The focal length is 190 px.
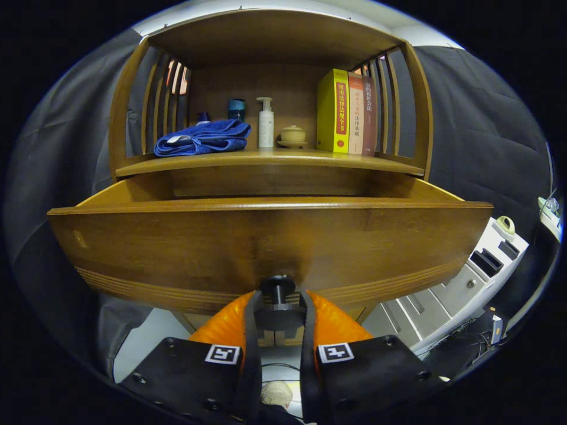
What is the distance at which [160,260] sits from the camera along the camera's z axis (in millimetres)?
130

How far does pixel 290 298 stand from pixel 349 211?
0.319 feet

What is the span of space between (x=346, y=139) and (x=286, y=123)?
23.6 centimetres

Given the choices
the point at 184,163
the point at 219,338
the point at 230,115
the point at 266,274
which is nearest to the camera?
the point at 219,338

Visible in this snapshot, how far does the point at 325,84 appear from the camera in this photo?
454 mm

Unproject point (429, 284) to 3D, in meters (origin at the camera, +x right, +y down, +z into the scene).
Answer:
(0.188, 0.103, 0.178)

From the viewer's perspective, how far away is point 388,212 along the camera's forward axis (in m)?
0.127

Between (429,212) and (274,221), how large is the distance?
0.131 meters

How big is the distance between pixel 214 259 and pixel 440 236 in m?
0.213

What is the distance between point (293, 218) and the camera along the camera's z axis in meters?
0.121

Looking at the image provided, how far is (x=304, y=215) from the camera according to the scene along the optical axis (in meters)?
0.121

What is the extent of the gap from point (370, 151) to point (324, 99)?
9.28 inches

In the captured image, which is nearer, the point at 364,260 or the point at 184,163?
the point at 364,260

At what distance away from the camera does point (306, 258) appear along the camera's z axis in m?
0.138

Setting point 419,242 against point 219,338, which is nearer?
point 219,338

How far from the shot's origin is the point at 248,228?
122 mm

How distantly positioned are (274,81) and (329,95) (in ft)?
0.756

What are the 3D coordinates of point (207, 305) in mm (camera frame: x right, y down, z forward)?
(-73, 101, 154)

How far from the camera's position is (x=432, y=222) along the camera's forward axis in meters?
0.138

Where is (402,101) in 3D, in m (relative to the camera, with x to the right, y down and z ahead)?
(0.711, -0.773, 0.804)

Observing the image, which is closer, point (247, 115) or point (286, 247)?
point (286, 247)

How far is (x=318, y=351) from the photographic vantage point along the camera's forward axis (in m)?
0.062

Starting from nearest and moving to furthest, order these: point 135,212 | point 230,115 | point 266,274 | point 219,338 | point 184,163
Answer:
point 219,338 < point 135,212 < point 266,274 < point 184,163 < point 230,115
